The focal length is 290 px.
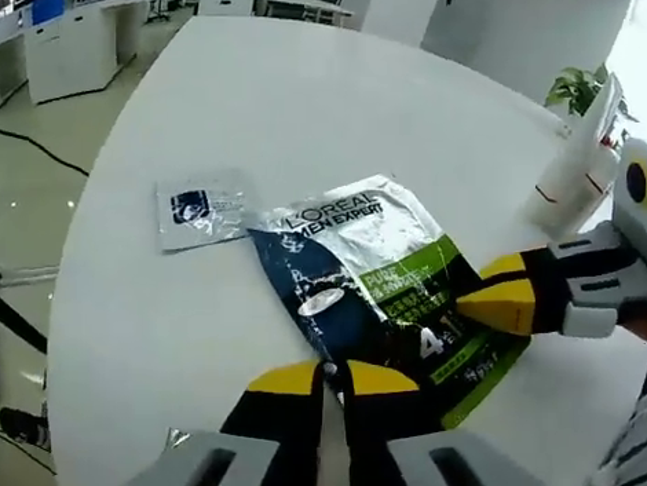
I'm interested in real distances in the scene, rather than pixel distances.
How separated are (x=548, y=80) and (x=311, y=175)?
262.3cm

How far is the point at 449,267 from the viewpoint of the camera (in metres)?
0.162

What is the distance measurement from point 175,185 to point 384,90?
0.344 m

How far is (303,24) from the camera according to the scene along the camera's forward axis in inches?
27.37

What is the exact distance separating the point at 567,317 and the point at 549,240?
183mm

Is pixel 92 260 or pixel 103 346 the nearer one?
pixel 103 346

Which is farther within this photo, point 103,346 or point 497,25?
point 497,25

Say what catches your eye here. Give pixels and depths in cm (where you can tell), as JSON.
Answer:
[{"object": "small silver sachet", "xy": [203, 211], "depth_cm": 16.3}, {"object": "white table", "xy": [288, 101], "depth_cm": 28.3}, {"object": "white tube", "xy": [574, 176], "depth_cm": 20.3}, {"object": "green plant", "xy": [580, 87]}]

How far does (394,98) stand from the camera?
0.369m

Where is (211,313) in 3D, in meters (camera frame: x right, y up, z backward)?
(-0.052, -0.033, -0.127)

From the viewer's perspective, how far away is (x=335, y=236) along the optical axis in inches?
6.21

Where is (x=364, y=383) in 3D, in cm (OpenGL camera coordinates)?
(1.3, -4.7, -8.8)

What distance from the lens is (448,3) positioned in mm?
2158

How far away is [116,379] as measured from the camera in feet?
0.304

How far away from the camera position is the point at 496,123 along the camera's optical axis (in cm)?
46.3

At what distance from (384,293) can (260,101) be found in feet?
0.768

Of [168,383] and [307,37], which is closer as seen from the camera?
[168,383]

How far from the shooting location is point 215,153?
0.654ft
